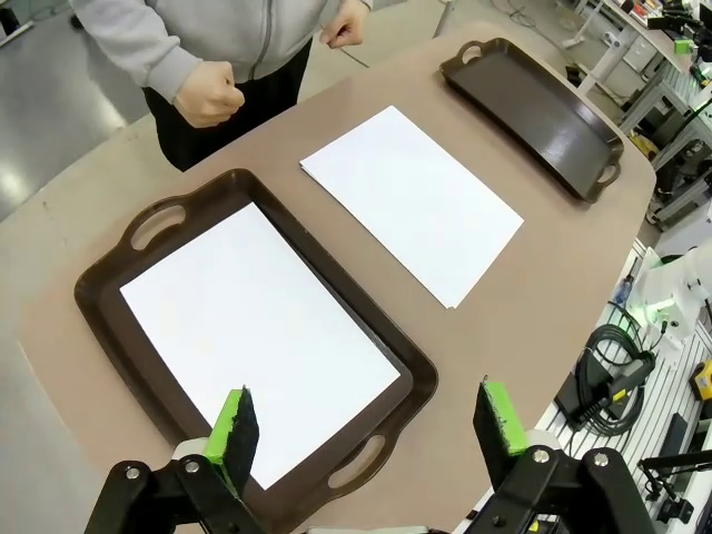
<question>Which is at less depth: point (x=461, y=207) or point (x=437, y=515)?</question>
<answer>Point (x=437, y=515).</answer>
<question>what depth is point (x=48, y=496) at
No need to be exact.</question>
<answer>~937 mm.</answer>
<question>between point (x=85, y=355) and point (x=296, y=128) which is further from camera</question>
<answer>Point (x=296, y=128).</answer>
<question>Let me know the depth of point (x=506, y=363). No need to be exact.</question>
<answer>~514 mm.</answer>
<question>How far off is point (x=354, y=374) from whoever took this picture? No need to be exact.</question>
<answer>~466 mm.</answer>
